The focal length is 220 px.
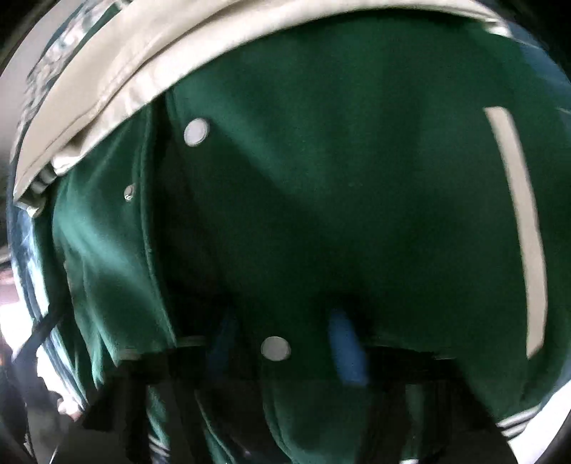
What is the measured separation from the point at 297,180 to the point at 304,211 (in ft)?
0.038

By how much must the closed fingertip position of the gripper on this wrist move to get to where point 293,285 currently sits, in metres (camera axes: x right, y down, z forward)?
(0.003, -0.019, -0.043)

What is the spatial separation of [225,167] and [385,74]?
77 millimetres

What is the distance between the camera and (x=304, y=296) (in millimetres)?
86

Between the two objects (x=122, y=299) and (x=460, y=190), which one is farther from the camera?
(x=122, y=299)

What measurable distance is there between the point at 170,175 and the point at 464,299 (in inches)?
5.60

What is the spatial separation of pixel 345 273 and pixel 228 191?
2.18 inches

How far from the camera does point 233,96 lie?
7.7cm

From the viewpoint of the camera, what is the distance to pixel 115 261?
93 millimetres

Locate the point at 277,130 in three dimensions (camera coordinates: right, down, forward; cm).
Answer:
(-0.2, -4.0, 7.4)

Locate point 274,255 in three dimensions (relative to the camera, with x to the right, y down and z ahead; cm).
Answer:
(-0.4, 0.6, 8.6)

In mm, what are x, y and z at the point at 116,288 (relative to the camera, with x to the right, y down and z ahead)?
(-95, 27, 96)

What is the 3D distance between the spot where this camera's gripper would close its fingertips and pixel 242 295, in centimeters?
4.4

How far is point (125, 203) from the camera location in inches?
3.45

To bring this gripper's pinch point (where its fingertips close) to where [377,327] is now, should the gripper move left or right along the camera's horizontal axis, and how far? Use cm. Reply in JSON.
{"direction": "right", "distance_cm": 3.8}

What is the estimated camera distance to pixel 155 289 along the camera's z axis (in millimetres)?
90

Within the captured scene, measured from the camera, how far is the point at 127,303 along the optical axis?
96mm

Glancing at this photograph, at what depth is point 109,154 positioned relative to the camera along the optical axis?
8.4 cm

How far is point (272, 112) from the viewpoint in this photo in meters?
0.075

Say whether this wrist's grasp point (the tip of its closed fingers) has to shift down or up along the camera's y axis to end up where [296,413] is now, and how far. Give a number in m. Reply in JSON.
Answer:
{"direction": "down", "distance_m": 0.055}

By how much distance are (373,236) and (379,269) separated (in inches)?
0.51

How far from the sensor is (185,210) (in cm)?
8.9

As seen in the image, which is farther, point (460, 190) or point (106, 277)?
point (106, 277)

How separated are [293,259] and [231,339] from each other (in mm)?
47
